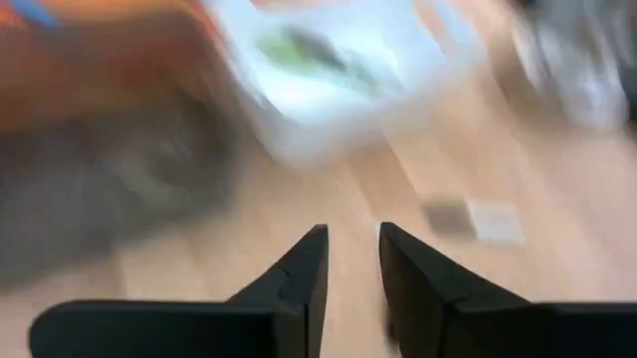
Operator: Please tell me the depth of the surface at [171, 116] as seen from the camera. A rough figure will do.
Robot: 28 centimetres
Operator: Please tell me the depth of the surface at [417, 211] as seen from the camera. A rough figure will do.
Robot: 29 centimetres
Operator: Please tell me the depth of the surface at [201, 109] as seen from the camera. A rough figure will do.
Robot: 29 centimetres
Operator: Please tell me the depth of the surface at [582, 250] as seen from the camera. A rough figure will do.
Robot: 30 centimetres
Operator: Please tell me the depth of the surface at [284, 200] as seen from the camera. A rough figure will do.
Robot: 27 centimetres
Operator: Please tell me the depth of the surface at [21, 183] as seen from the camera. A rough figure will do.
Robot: 23 centimetres
